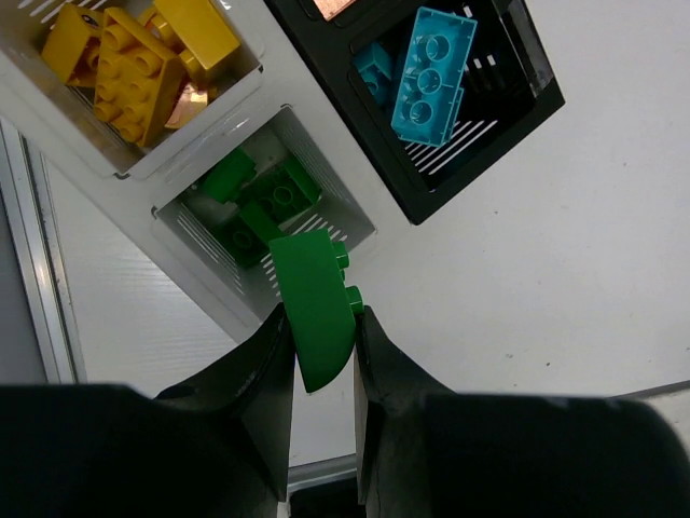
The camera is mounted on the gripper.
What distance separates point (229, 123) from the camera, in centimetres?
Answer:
I'd estimate 17.8 centimetres.
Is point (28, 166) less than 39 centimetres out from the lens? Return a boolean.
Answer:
true
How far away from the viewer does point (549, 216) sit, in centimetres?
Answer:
Maybe 40.6 centimetres.
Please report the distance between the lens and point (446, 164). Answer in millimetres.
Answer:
About 231 millimetres.
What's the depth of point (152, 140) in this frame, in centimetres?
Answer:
Around 23.6 centimetres.
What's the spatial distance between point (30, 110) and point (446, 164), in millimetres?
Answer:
Roughly 189 millimetres.
